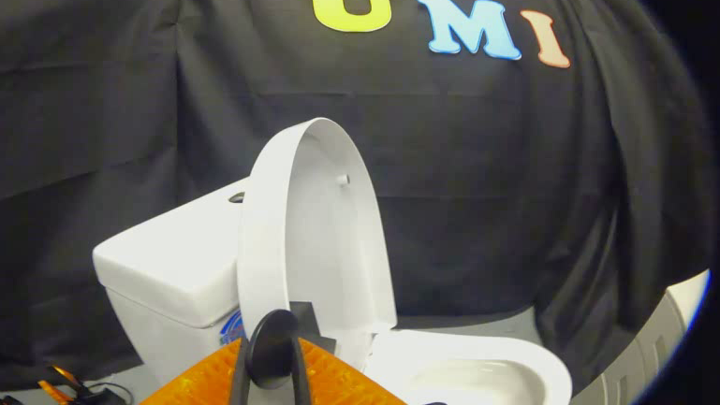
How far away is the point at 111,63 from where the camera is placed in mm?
569

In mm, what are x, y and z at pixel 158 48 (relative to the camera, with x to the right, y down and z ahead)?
(-644, -638, 737)

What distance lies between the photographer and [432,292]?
1.195 m

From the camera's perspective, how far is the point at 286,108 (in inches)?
37.96

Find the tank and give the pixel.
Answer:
(169, 263)

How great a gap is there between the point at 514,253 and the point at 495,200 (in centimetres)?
30.0

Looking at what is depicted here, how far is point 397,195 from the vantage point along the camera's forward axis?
1.078 m

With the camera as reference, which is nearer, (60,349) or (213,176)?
(60,349)

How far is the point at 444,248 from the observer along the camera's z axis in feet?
3.737

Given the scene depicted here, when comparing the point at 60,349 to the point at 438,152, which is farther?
the point at 438,152

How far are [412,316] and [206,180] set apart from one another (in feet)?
3.526

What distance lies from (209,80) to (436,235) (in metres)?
1.055

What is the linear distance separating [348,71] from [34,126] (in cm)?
97.3

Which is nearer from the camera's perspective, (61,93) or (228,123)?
(61,93)

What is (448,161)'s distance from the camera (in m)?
1.047

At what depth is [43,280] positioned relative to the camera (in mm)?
417

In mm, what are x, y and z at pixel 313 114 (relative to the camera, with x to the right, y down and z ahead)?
(-146, -343, 978)

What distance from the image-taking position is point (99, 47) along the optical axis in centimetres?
50.3

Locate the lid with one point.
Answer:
(315, 231)
